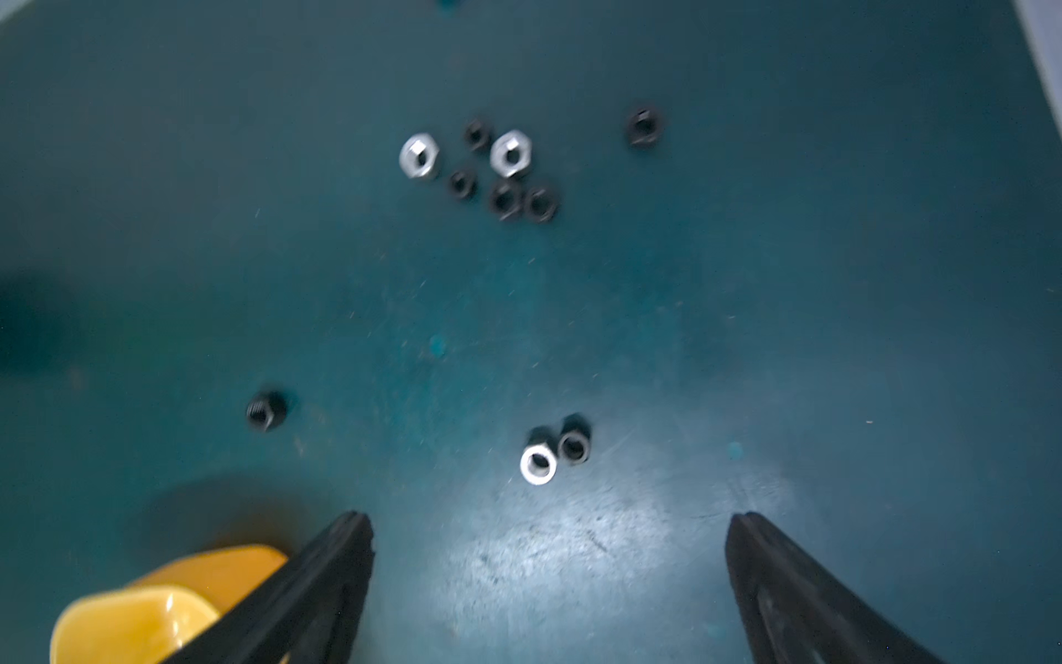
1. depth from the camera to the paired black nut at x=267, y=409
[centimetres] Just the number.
28.9
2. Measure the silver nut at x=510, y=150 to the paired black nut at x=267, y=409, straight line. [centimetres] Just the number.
25.9
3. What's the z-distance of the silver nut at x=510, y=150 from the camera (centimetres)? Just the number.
25.2
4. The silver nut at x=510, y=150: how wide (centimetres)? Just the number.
2.7
